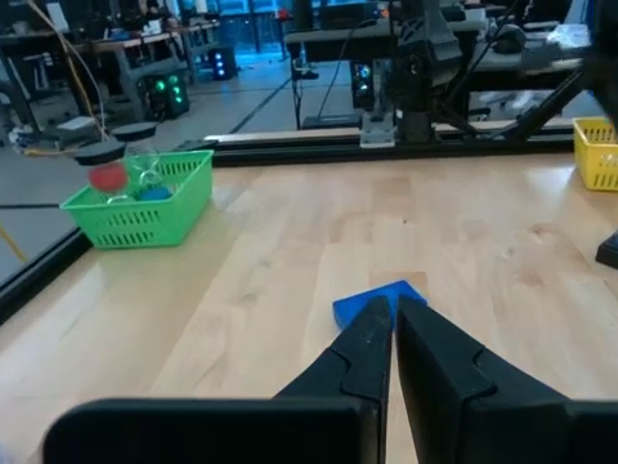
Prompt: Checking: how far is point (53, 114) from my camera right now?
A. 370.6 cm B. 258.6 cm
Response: A.

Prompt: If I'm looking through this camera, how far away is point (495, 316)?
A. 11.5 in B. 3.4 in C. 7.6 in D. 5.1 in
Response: A.

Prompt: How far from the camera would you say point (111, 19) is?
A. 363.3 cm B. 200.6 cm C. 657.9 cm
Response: A.

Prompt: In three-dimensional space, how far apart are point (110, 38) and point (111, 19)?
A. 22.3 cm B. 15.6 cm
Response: A.

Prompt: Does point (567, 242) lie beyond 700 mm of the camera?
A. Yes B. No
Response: B.

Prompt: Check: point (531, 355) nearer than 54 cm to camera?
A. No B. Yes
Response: B.

